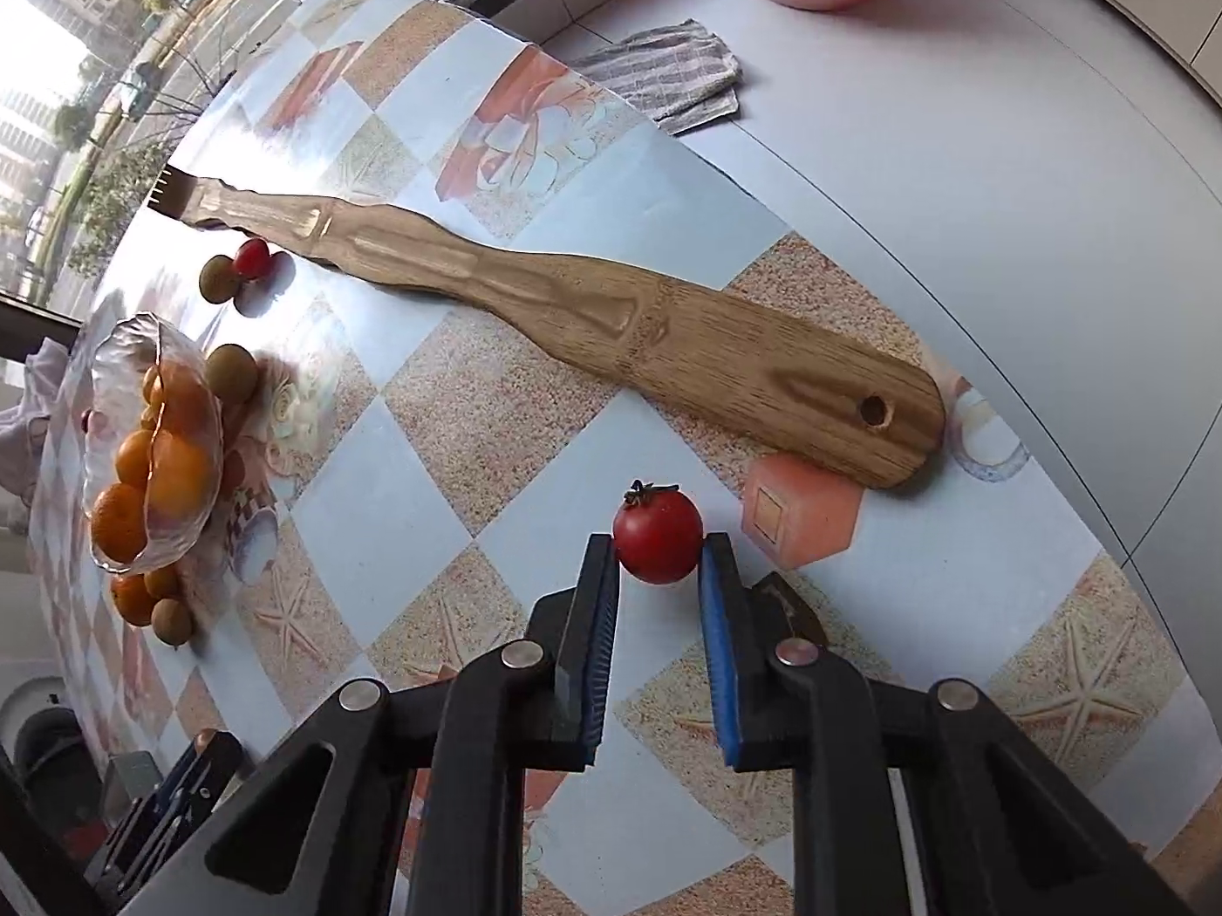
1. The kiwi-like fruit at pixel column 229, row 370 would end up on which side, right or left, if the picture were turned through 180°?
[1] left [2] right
[2]
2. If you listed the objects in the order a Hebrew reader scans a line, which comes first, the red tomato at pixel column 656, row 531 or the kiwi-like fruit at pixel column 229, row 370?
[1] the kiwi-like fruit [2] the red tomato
[2]
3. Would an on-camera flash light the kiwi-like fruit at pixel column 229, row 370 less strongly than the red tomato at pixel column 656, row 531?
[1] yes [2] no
[1]
